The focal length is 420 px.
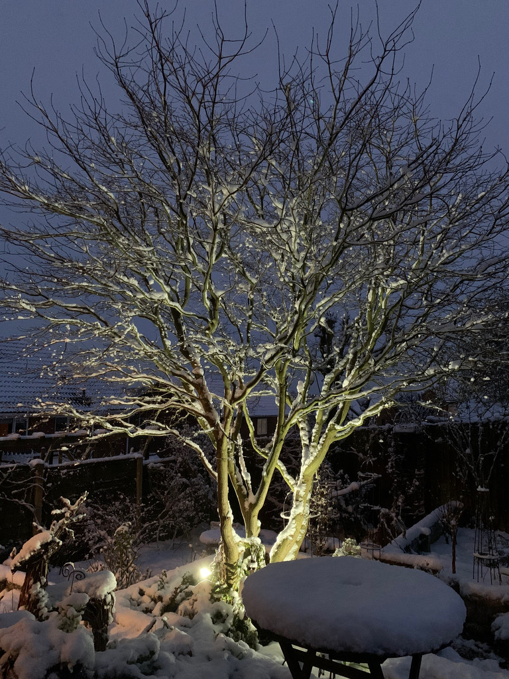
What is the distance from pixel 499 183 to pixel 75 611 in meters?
5.66

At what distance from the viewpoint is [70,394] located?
1428 cm

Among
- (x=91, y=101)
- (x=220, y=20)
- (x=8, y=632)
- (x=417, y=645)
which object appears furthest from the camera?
(x=91, y=101)

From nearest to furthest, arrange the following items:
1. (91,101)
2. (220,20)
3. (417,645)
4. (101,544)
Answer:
(417,645)
(220,20)
(91,101)
(101,544)

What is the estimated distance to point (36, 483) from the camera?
7.54 m

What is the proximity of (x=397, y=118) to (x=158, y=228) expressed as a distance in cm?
308

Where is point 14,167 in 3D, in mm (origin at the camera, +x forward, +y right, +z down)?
(4449, -2514, -1805)

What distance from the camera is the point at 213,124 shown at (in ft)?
13.0

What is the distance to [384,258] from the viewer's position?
5.12 metres

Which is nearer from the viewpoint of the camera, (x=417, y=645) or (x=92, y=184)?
(x=417, y=645)

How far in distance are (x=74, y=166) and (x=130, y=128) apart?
0.81 meters

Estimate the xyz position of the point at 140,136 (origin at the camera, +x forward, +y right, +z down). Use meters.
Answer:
(4.55, -1.23, -2.17)

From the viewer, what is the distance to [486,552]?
721cm

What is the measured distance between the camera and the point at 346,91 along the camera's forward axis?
416cm

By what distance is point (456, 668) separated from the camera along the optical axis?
3721mm

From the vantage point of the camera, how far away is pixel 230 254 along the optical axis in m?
5.71

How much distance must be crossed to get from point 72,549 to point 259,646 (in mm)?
4873

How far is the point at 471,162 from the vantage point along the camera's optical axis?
4.74 metres

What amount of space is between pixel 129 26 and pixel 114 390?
13.4 m

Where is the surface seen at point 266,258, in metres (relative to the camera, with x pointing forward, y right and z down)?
(6.50, 0.18, -1.23)

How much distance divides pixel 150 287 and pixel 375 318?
3.04m

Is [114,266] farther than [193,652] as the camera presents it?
Yes

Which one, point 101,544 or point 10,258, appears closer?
point 10,258
